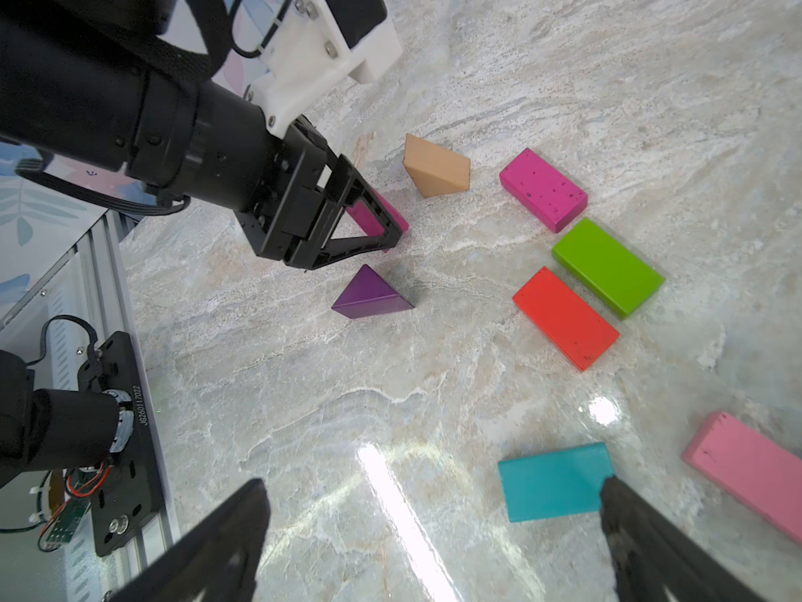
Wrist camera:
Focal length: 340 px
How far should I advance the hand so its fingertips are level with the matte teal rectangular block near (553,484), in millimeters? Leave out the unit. 63
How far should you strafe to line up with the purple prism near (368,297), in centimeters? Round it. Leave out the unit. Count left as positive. 5
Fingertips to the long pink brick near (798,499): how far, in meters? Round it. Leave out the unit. 0.18
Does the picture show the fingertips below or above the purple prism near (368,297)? below
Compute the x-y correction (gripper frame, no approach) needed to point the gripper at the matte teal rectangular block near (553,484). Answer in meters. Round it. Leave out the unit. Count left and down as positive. [-0.06, 0.08]
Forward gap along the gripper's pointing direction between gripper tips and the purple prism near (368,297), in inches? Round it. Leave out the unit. 6
